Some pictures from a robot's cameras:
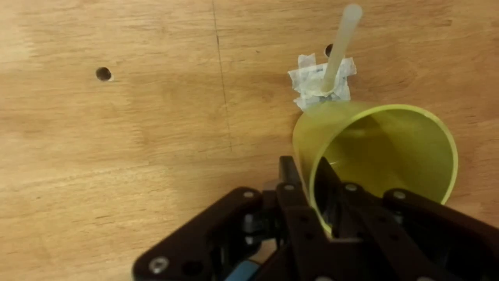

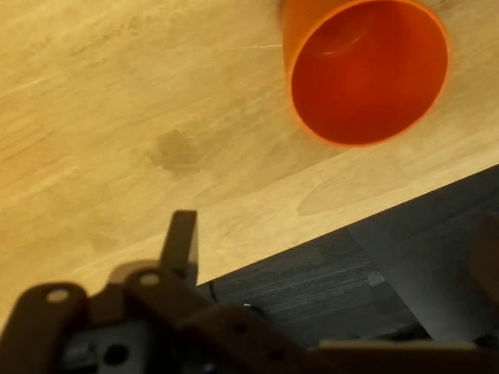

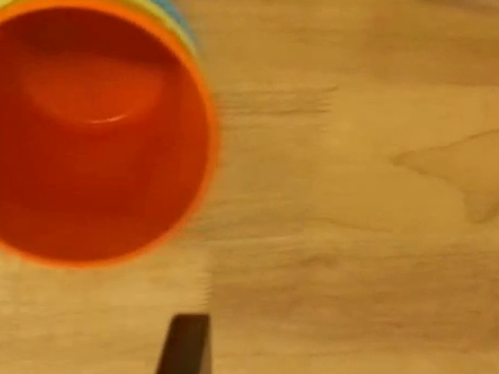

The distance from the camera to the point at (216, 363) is 0.414 metres.
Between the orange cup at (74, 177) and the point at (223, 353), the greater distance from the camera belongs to the point at (223, 353).
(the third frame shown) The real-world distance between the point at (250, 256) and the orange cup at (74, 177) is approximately 0.116 metres.
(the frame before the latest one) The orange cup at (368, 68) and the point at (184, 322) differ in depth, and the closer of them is the point at (184, 322).
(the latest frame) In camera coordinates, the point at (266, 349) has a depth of 0.414 metres.
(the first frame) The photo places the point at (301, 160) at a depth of 0.164 metres.
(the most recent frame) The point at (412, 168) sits 0.379 metres from the camera.
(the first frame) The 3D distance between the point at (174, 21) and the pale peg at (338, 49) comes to 0.108 metres.
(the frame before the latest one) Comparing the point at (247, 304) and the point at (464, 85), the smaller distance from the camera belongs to the point at (464, 85).
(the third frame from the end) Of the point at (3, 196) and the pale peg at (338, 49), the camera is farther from the point at (3, 196).
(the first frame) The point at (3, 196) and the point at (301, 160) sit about 0.218 metres from each other.
